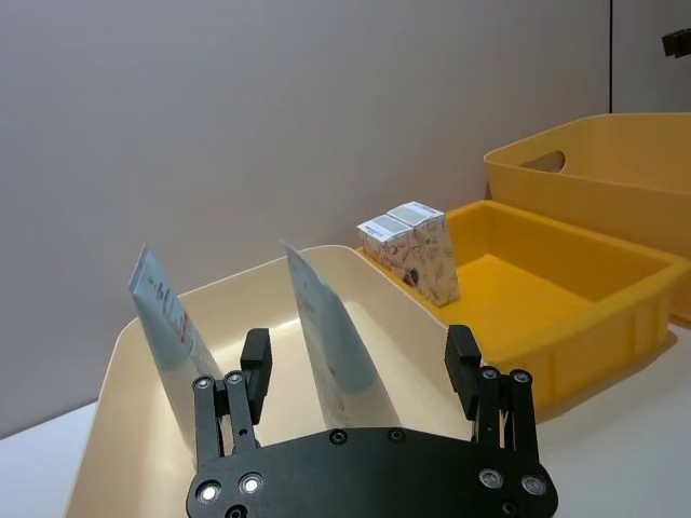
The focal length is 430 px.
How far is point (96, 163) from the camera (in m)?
0.392
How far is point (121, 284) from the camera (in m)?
0.435
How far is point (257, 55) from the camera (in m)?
0.406
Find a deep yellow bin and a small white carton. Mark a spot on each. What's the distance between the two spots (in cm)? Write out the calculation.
Deep yellow bin: pixel (565, 302), depth ≈ 40.9 cm
Small white carton: pixel (425, 220), depth ≈ 40.6 cm
Gap in the image plane ≈ 15.7 cm
Depth gap = 40.9 - 40.6 = 0.3 cm
Distance = √(gap in the image plane² + depth gap²) = √(15.7² + 0.3²) = 15.7 cm
